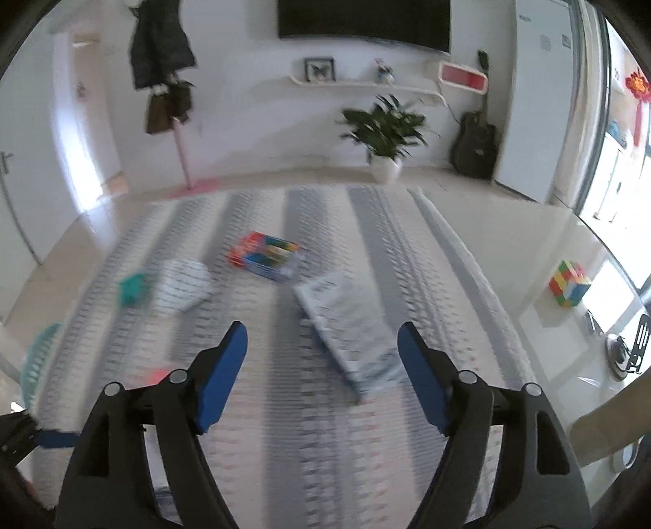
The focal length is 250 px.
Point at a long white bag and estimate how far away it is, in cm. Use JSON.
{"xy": [346, 322], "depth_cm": 22.9}
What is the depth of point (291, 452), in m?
0.169
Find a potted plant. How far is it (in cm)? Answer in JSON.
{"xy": [385, 134], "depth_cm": 118.1}
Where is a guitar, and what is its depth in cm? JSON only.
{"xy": [476, 147], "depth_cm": 141.8}
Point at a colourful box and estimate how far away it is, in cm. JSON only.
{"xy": [267, 256], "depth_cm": 32.2}
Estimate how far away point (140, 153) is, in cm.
133.0
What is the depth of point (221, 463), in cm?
15.4
